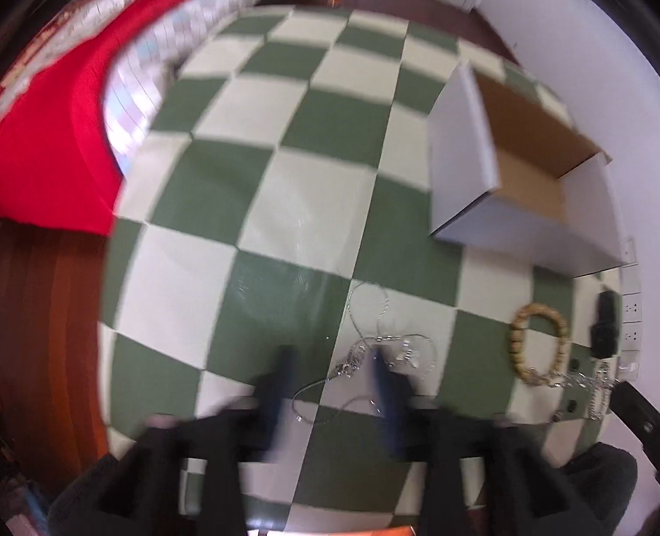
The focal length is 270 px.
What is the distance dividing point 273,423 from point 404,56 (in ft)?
1.083

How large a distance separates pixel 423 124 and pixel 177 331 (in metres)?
0.241

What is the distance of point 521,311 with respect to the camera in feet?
0.542

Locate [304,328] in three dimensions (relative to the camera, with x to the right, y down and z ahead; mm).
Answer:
(-15, 35, 153)

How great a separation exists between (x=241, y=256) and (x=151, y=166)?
4.47 inches

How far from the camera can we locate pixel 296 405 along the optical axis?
14.3cm

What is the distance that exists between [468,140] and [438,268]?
8.6 centimetres

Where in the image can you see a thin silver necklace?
(349, 366)

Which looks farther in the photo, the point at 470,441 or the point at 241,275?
the point at 241,275

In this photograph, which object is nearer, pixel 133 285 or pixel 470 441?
pixel 470 441

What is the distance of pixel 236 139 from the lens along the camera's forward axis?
6.91 inches

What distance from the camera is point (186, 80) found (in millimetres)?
187

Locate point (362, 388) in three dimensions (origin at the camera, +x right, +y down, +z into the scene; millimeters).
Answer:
(19, 72, 149)

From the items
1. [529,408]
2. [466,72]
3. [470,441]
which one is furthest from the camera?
[529,408]

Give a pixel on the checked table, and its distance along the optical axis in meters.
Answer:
(286, 195), 0.169 meters

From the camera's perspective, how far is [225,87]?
187 millimetres

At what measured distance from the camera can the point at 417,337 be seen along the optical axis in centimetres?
15.8

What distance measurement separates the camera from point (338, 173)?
0.577 ft

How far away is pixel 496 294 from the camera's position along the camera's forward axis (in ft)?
0.556
